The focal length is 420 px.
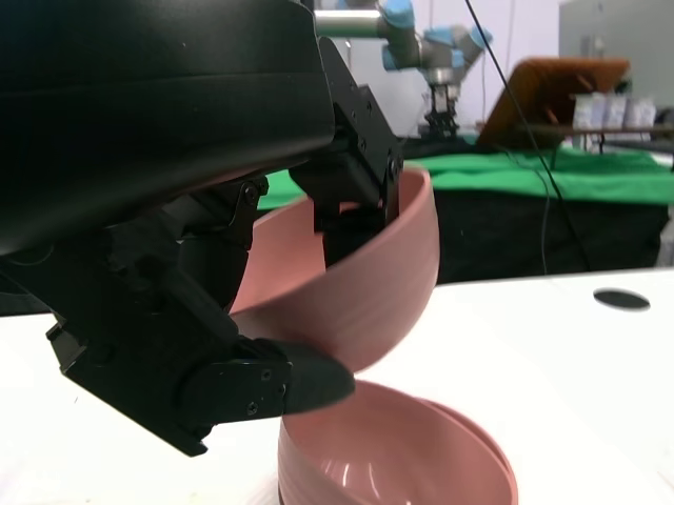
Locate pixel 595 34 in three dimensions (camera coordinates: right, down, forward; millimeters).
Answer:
(857, -742, 1401)

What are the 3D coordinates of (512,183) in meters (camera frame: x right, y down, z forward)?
(0.314, -0.128, 0.772)

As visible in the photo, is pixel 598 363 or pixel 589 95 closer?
pixel 598 363

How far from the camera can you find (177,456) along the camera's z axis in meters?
0.294

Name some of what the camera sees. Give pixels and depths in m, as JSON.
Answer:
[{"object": "held bowl", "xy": [358, 285], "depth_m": 0.132}, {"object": "stacked bowls", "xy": [395, 453], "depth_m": 0.249}]

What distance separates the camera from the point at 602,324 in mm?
445

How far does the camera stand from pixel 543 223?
0.795 metres

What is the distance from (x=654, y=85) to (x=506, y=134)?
665 mm

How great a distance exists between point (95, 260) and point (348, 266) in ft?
0.227

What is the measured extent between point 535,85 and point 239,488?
3.176ft

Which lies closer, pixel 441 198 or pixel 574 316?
pixel 574 316

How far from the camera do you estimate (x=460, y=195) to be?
0.760 metres

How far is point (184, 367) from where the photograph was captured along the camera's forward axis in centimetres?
9.9

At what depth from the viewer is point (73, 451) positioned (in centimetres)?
30.1

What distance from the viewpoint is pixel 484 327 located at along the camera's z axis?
1.474 feet

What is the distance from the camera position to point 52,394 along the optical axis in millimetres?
366

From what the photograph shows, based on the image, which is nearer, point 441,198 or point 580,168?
point 441,198

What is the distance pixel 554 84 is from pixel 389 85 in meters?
0.857
